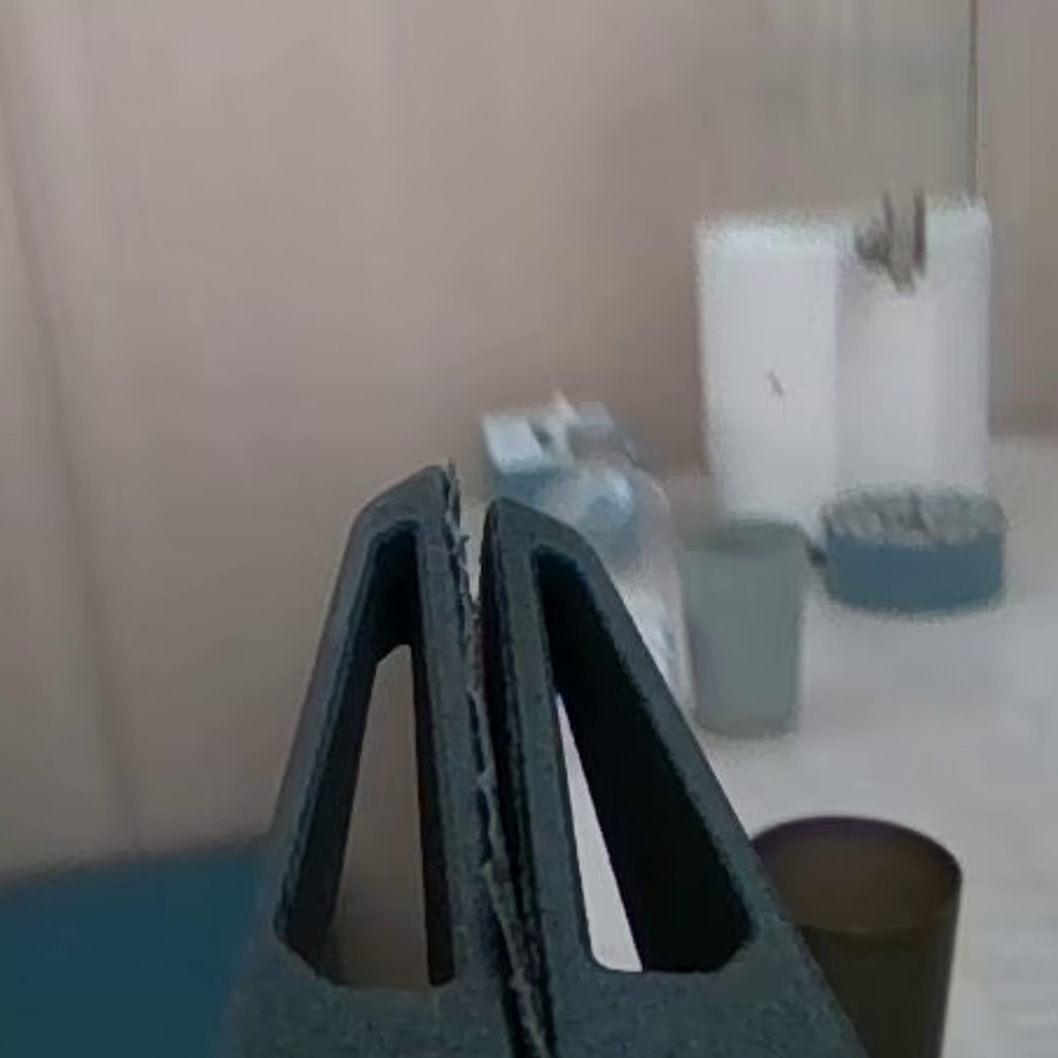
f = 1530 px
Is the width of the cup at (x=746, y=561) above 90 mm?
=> No.
